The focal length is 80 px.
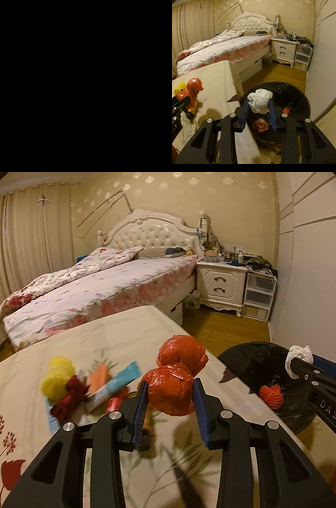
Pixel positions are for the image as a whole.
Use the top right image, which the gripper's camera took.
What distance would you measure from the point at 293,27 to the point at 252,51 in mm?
1248

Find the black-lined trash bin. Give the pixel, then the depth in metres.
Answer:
[303,95], 0.266 metres

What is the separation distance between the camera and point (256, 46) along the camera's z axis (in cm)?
109.3

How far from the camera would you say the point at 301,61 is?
1341mm

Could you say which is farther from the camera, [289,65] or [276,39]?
[289,65]

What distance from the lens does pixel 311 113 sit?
0.420m

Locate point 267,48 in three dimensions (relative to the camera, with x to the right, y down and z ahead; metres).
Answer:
(0.266, -0.670, 1.421)

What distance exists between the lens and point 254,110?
11.4 centimetres

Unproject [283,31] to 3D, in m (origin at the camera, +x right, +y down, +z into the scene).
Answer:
(0.654, -1.147, 1.413)

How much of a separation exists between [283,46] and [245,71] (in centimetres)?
90.2

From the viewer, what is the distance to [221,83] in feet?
0.857

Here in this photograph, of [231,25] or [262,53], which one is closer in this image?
[262,53]

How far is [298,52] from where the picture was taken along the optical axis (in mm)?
1275

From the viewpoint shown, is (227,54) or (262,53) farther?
(262,53)

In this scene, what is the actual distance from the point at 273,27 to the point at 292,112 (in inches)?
73.69

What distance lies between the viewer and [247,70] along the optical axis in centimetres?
116.8

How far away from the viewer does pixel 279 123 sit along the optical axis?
66 millimetres

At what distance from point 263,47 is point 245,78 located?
635 mm
